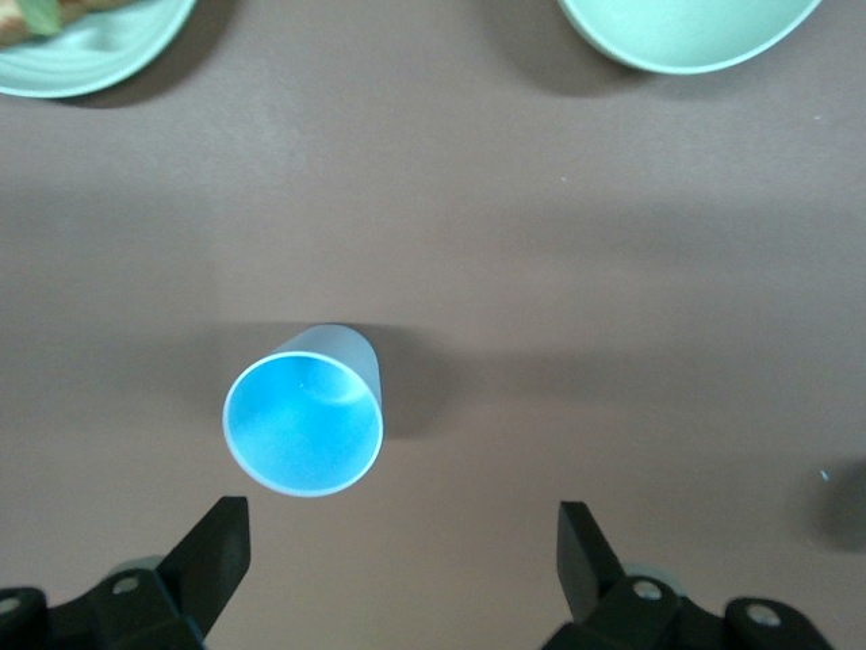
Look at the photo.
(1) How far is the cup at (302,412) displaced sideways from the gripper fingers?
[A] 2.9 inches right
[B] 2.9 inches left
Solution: [B] 2.9 inches left
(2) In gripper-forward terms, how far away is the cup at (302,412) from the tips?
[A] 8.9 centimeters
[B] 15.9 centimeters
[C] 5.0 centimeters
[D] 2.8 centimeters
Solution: [B] 15.9 centimeters
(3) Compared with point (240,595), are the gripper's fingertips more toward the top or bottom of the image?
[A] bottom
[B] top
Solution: [B] top
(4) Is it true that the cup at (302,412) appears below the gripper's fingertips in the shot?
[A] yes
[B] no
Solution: [B] no
